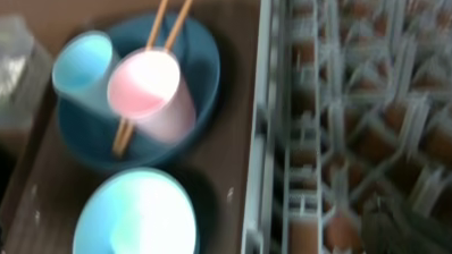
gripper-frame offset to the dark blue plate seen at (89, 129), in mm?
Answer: You'd move 102 mm left, 152 mm down and 311 mm forward.
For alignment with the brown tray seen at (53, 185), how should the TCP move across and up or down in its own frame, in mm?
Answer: To center the brown tray seen at (53, 185) on the tool axis, the gripper moves 145 mm left and 213 mm down.
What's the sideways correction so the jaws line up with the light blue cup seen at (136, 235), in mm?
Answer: Looks like 37 mm left.
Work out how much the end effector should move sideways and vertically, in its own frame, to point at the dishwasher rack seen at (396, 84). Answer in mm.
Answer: To line the gripper up with the dishwasher rack seen at (396, 84) in its own frame, it should move 195 mm right and 55 mm down.
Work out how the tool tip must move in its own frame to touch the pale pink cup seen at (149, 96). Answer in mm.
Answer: The TCP reaches the pale pink cup seen at (149, 96) after a tool-frame translation of 27 mm left, 95 mm down and 284 mm forward.
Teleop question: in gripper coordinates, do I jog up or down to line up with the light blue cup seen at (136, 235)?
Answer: To aim directly at the light blue cup seen at (136, 235), the end effector must shift, in its own frame, down.
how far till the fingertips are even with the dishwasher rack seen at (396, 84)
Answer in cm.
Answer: Approx. 22.5 cm.
